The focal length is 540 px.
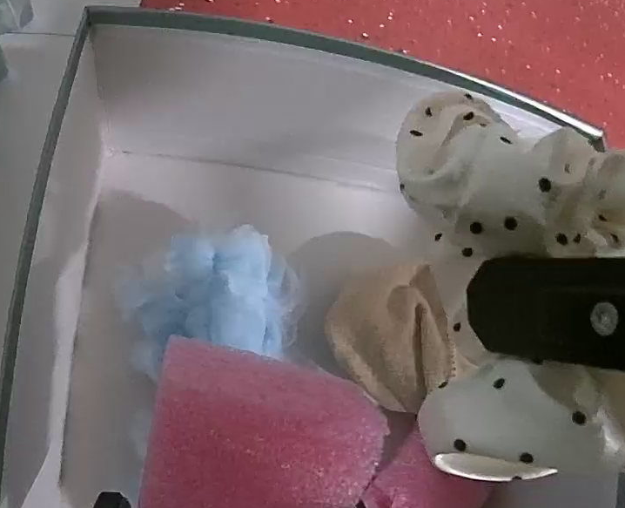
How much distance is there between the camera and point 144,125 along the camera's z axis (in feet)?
0.70

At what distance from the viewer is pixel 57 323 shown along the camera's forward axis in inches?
6.46

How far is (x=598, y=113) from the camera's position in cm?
34.9

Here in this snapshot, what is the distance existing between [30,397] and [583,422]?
14.6 centimetres

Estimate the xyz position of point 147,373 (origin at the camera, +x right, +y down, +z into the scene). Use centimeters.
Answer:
(-6.8, 4.8, 20.9)

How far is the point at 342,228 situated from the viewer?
25.4 centimetres

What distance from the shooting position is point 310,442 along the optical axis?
10.0 cm

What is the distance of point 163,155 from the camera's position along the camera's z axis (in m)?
0.24

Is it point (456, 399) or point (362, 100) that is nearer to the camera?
point (456, 399)

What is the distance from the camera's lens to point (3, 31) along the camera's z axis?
820mm

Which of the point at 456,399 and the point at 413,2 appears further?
the point at 413,2

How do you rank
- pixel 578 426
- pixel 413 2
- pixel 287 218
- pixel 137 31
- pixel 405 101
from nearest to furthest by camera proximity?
pixel 578 426
pixel 137 31
pixel 405 101
pixel 287 218
pixel 413 2

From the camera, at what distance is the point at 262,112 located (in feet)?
0.68

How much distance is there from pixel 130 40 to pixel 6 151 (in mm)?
744

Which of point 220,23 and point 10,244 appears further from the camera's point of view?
point 10,244

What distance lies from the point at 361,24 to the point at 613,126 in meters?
0.20

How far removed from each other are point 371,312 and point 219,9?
0.648 ft

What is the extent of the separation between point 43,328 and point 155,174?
0.11m

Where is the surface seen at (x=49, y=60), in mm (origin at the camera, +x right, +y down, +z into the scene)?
(-446, -370, 836)

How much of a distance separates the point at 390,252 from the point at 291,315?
0.06 metres

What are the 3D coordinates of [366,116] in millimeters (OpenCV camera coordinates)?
(22, -55, 206)

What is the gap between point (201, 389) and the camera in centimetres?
9.5

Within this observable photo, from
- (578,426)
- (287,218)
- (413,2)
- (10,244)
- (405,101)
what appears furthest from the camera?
(10,244)
